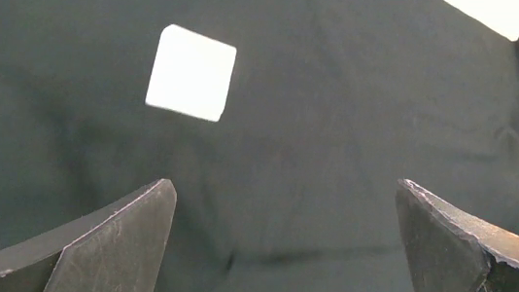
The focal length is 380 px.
If you were moving the black cloth at pixel column 367, row 85 instead, would you move it left or right, as the camera sees it, to put it dead centre?
Answer: left
Is the black cloth at pixel column 367, row 85 more or less of a hazard to an arm working on the right side of the view than to one on the left?
Answer: more
